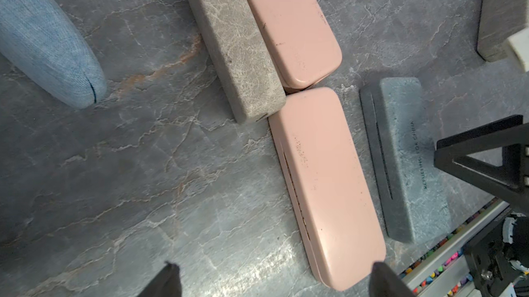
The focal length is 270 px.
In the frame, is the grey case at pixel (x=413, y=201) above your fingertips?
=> Yes.
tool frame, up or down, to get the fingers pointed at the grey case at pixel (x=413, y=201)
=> Down.
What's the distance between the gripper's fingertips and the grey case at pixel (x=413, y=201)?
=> Approx. 230 millimeters.
